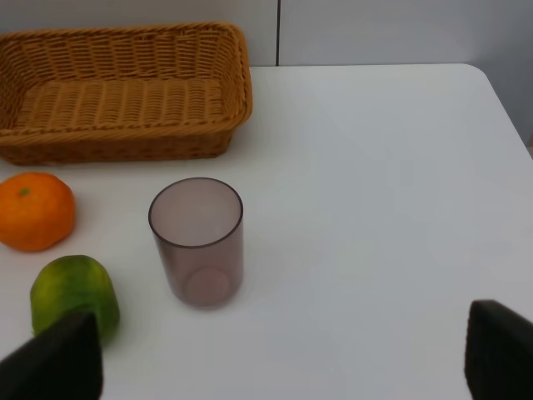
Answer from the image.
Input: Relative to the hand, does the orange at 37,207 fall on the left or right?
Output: left
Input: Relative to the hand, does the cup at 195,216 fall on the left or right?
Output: left
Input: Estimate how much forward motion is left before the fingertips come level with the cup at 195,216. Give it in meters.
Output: approximately 0.274m
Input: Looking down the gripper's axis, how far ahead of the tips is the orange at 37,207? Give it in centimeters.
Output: approximately 30.0cm
